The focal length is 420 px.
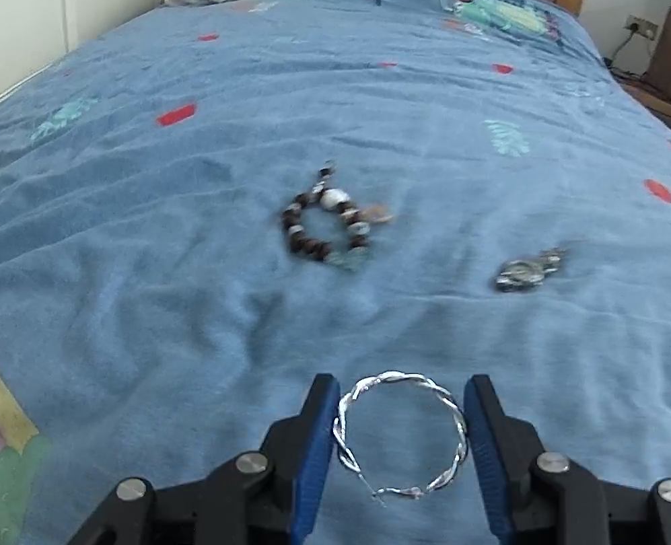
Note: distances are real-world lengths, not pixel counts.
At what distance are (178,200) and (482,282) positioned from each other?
21.6 centimetres

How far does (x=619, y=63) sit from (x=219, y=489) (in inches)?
82.12

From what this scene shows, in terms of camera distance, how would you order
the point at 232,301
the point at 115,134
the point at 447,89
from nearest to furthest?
1. the point at 232,301
2. the point at 115,134
3. the point at 447,89

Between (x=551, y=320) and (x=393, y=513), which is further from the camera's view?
(x=551, y=320)

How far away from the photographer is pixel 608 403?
0.18 meters

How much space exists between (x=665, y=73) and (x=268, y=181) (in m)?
1.92

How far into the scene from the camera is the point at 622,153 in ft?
1.43

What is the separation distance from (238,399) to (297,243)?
104 millimetres

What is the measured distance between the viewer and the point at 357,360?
20.1 centimetres

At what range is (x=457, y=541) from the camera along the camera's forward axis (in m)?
0.14

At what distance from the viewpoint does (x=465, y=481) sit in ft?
0.51

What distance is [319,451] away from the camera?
91mm

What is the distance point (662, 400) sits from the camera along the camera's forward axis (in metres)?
0.18

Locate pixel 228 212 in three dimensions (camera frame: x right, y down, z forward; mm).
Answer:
(-73, -40, 273)

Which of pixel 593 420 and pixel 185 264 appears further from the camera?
pixel 185 264

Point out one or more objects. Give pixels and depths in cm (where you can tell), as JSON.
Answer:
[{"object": "twisted silver hoop earring", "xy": [403, 434]}, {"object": "beaded bracelet", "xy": [327, 229]}, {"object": "silver watch", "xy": [527, 273], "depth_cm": 24.8}]

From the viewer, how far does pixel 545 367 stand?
0.643 feet

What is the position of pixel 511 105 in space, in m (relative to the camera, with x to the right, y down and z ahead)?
(0.228, -0.227, 0.485)
